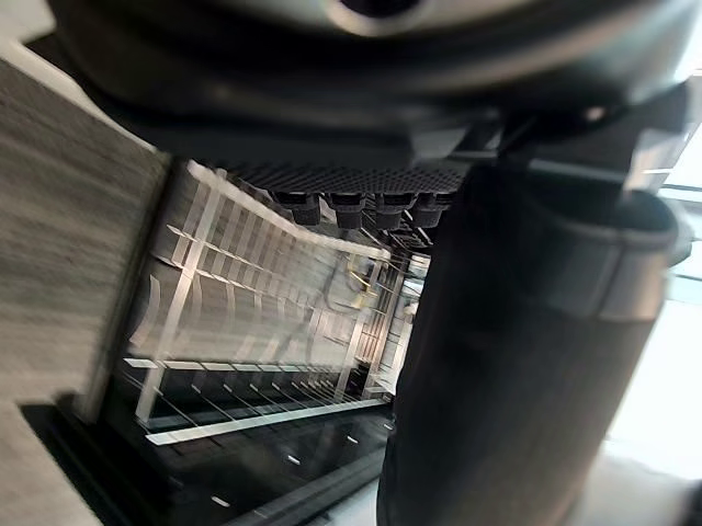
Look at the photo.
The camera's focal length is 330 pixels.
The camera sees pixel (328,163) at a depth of 0.060 m.
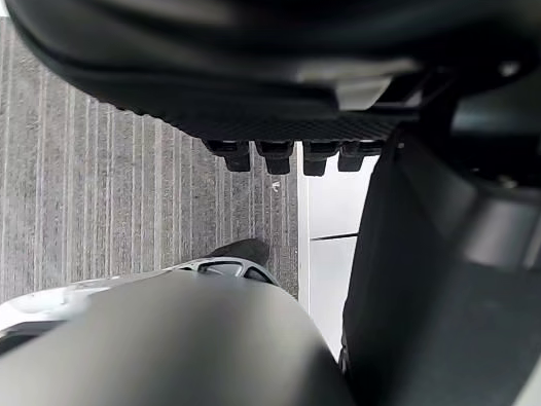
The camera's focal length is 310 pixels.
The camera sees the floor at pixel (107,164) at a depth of 0.603 m.
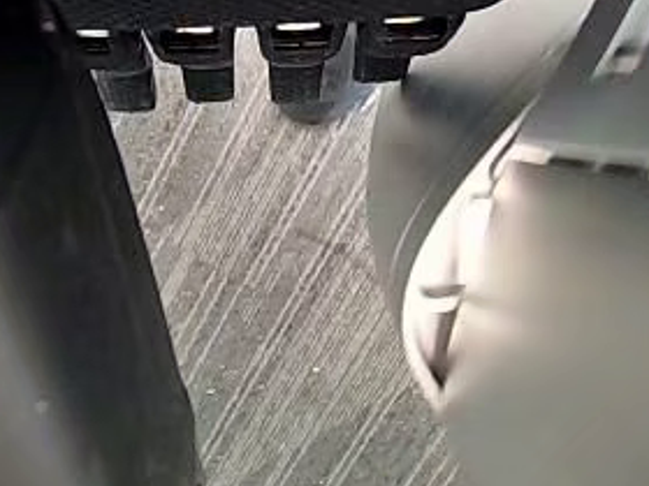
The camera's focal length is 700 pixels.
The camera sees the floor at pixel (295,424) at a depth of 0.641 m.
